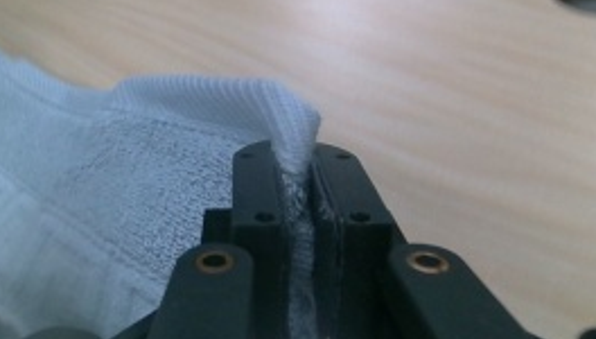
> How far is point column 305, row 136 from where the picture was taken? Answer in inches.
5
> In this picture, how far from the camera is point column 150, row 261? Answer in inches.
7
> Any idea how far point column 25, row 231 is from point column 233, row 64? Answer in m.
0.14
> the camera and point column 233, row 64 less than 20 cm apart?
No.
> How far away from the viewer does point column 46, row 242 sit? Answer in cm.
19
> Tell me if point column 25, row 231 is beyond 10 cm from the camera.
Yes.
